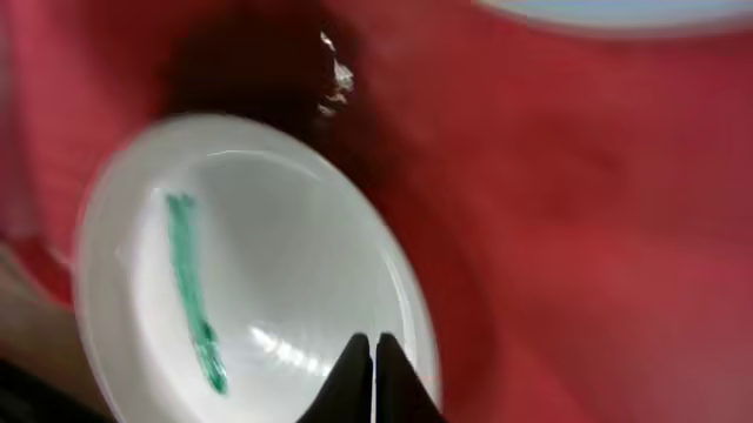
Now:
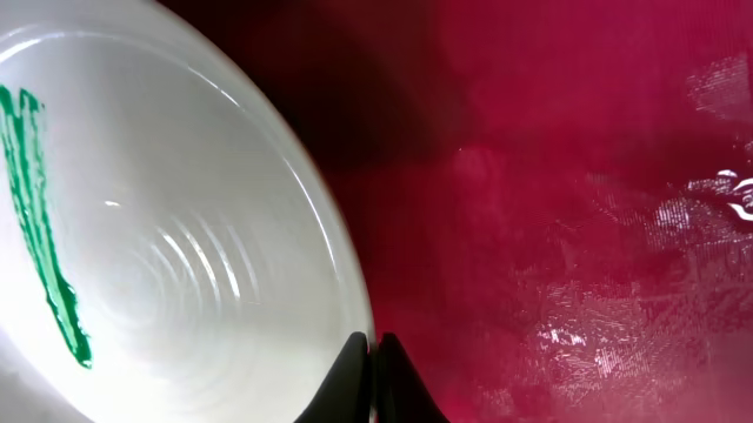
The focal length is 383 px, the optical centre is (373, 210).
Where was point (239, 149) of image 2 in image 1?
[288, 204]
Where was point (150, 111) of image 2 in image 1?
[234, 194]
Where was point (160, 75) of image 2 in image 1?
[237, 171]
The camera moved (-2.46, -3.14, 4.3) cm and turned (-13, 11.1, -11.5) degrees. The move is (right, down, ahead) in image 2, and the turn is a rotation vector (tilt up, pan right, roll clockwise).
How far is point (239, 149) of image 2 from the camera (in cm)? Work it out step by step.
Match in image 1: (288, 204)
Lens distortion: small
Without the rotation = (288, 204) rotated by (13, -11.1, 11.5) degrees = (214, 85)
Parallax in y = 85 - 149 = -64 px
Pixels from centre = 85 - 210 = -125 px
Depth = (focal length · move down - pixels from centre · move ahead) / parallax = (383 · (-3.14) - (-125) · 4.3) / (-64) = (-1202.62 - (-537.5)) / (-64) = -665.12 / (-64) = 10.4 cm
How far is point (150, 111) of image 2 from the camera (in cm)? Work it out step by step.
Match in image 1: (234, 194)
Lens distortion: small
Without the rotation = (234, 194) rotated by (13, -11.1, 11.5) degrees = (150, 58)
Parallax in y = 58 - 111 = -53 px
Pixels from centre = 58 - 210 = -152 px
Depth = (focal length · move down - pixels from centre · move ahead) / parallax = (383 · (-3.14) - (-152) · 4.3) / (-53) = (-1202.62 - (-653.6)) / (-53) = -549.02 / (-53) = 10.4 cm
